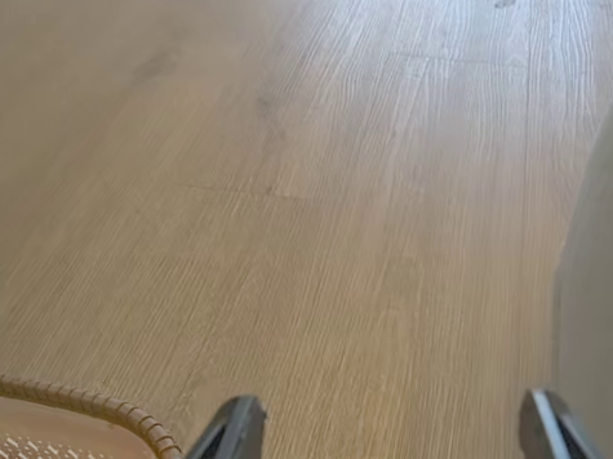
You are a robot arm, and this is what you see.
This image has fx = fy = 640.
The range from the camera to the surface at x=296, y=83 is 0.81 m.
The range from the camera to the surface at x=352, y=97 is 0.78 m.
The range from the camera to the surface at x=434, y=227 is 0.62 m.
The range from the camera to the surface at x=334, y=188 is 0.66 m.
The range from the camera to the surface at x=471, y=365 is 0.50 m.
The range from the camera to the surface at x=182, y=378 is 0.51 m.
